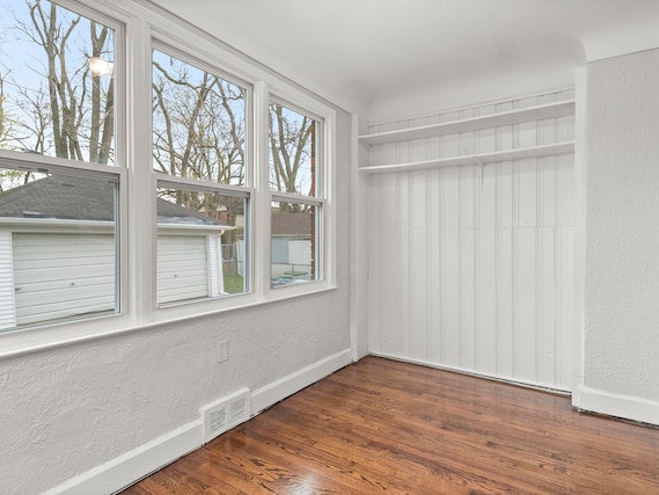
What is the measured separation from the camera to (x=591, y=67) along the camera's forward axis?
103 inches

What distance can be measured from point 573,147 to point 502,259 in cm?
99

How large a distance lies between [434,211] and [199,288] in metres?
2.16

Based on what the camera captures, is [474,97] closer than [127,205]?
No

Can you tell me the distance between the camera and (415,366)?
364 centimetres

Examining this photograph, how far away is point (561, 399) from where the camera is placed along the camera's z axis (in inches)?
114

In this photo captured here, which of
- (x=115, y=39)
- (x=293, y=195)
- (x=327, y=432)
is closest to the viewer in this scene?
(x=115, y=39)

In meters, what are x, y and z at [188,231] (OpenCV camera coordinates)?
(-0.83, -0.10, 2.37)

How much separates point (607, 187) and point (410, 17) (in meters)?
1.67

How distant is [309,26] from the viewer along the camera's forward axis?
2.56 m

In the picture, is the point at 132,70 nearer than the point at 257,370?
Yes

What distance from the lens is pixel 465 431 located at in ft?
7.98

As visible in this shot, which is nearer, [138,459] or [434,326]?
[138,459]

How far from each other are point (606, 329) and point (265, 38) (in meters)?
2.98

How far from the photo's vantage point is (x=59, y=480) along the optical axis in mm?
1746

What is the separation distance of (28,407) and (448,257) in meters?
3.02

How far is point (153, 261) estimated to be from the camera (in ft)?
6.95

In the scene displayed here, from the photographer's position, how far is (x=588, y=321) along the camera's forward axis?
8.74 ft

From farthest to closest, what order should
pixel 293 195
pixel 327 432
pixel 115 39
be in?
pixel 293 195
pixel 327 432
pixel 115 39

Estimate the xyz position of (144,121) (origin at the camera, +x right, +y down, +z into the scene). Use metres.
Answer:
(-0.95, -0.65, 2.07)

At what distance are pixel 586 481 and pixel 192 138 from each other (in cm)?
279

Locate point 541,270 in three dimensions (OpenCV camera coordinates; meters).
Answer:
(1.68, 0.18, 3.12)

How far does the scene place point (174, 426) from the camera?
220 centimetres
